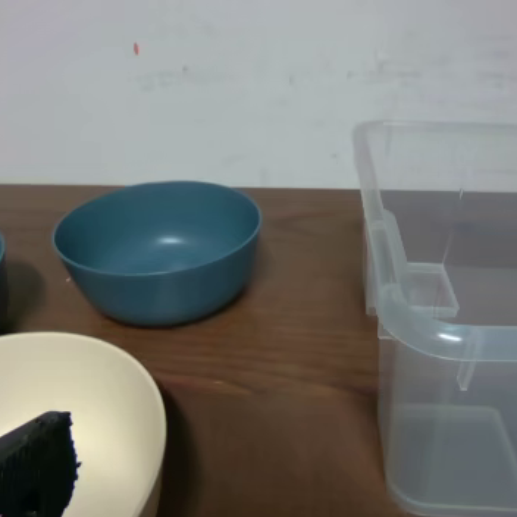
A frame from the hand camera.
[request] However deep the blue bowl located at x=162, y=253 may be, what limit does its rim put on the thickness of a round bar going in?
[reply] About 15.6 centimeters
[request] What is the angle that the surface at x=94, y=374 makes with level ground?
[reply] About 68 degrees
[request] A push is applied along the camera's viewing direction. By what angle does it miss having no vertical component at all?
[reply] About 31 degrees
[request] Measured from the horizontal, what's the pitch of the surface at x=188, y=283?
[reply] About 82 degrees
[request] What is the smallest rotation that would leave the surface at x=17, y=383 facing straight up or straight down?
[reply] About 63 degrees
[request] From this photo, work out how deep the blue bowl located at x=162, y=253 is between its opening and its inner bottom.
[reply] About 6.1 centimeters
